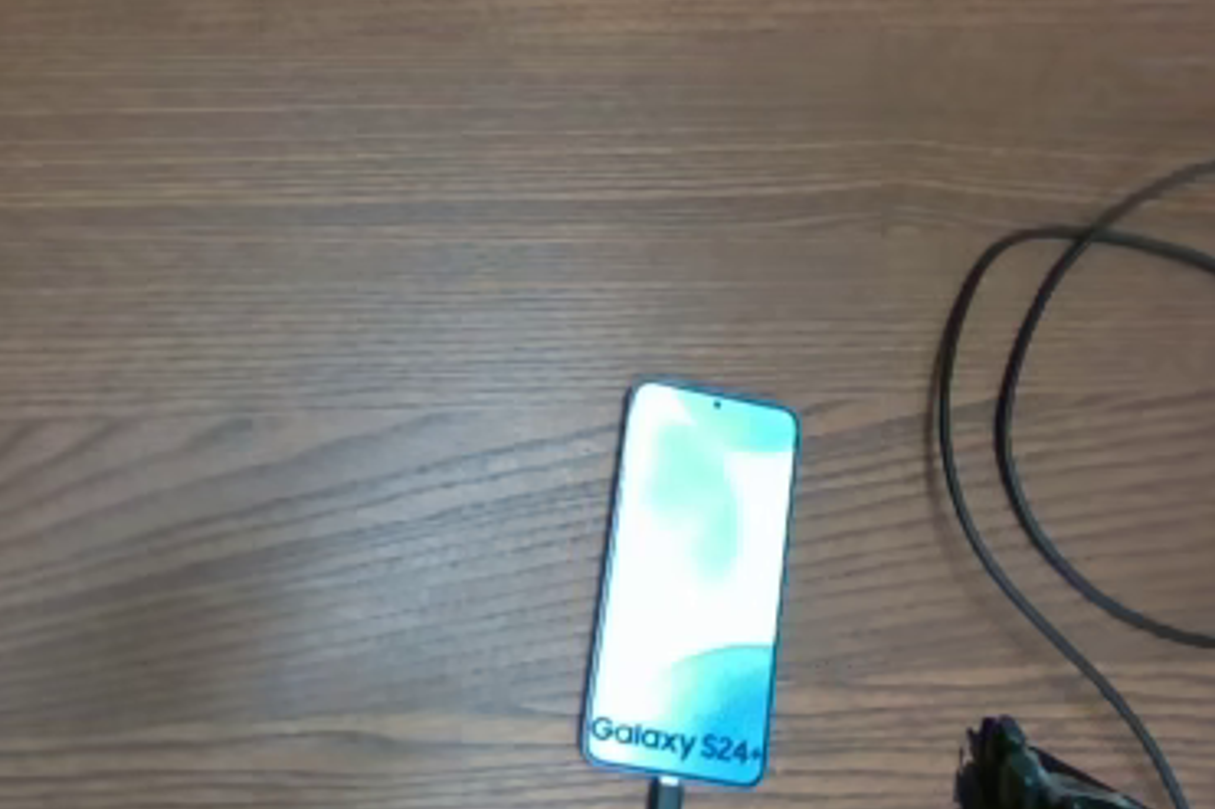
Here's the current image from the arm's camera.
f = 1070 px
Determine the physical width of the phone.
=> 7.6 cm
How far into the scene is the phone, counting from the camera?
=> 44.6 cm
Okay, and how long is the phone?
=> 15.7 cm
